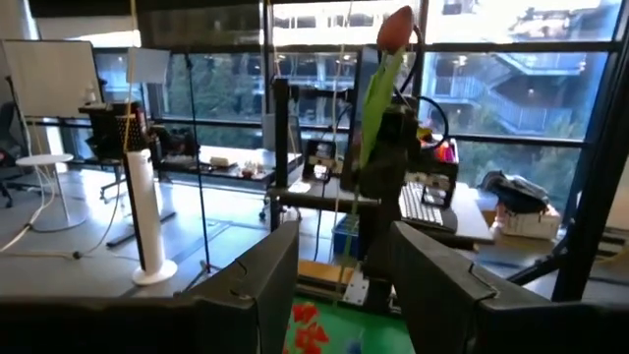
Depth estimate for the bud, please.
28.7 cm from the camera.
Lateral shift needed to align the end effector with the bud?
That's 6.0 cm right.
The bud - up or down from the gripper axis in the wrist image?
It's up.
